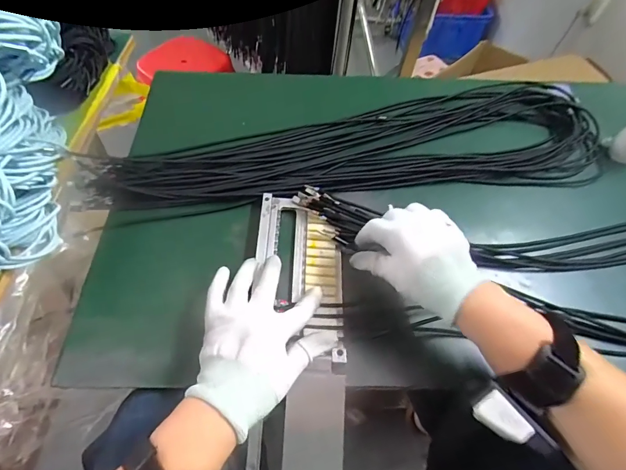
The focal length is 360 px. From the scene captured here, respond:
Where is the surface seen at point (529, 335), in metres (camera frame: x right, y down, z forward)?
(0.171, 0.080, 0.300)

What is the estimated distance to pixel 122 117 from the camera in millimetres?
689

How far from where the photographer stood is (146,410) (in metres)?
0.314

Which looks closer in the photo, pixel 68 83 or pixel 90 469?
pixel 90 469

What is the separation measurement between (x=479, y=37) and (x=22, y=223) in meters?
2.244

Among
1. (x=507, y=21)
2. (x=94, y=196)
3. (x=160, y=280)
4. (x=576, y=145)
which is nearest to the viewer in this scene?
(x=160, y=280)

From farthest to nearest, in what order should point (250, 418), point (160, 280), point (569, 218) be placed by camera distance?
point (569, 218) > point (160, 280) > point (250, 418)

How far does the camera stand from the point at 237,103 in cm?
74.3

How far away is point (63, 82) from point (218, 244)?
0.308 meters

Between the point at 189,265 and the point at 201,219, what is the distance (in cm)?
6.5

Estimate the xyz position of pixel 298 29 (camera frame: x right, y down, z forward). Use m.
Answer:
(-0.045, -0.585, 1.025)

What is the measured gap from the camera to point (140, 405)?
1.043 feet

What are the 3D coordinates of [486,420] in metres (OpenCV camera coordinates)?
(0.135, 0.146, 0.294)

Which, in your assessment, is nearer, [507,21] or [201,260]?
[201,260]

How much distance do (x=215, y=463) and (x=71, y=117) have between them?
0.482m

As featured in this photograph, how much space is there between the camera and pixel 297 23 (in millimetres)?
1018

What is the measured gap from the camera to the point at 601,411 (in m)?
0.281

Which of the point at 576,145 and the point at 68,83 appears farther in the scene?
the point at 576,145

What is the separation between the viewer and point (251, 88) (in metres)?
0.731

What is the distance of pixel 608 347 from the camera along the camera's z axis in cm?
40.3

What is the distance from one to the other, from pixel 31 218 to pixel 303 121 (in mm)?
518

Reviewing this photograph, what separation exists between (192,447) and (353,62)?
2264mm

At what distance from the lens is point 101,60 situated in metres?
0.541
